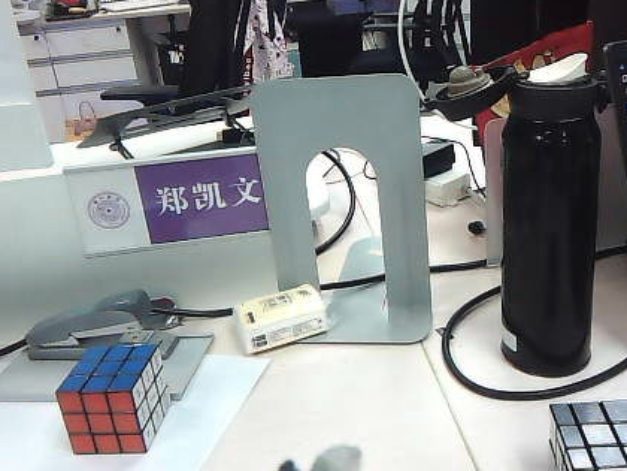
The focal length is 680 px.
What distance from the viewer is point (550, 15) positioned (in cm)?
78.4

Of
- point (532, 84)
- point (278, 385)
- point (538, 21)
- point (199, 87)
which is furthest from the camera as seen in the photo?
point (199, 87)

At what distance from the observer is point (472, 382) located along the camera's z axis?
54.9 centimetres

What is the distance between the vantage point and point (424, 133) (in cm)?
100.0

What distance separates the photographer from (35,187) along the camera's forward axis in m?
0.635

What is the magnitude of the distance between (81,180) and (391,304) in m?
0.311

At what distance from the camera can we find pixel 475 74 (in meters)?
0.488

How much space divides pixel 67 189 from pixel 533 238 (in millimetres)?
414

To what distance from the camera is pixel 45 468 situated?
0.527m

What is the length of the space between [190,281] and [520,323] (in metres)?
0.325

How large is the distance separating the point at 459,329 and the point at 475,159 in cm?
36.1

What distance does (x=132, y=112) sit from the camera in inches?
33.66

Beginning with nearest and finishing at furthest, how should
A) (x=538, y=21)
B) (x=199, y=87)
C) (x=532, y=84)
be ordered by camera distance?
1. (x=532, y=84)
2. (x=538, y=21)
3. (x=199, y=87)

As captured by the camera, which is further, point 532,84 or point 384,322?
point 384,322

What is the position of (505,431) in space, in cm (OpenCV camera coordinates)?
(14.1, 14.4, 49.8)

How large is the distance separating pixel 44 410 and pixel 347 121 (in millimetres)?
352

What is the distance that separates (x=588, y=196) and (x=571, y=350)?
0.428 ft

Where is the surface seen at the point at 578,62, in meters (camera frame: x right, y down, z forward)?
(0.195, -0.128, 0.484)

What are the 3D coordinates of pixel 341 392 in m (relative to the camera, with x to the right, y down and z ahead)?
(0.023, 0.129, 0.566)

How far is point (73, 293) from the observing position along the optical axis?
2.254ft

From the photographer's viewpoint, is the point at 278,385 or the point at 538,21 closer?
the point at 278,385

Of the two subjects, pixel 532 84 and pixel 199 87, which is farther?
pixel 199 87

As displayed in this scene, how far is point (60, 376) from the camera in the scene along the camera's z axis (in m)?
0.634
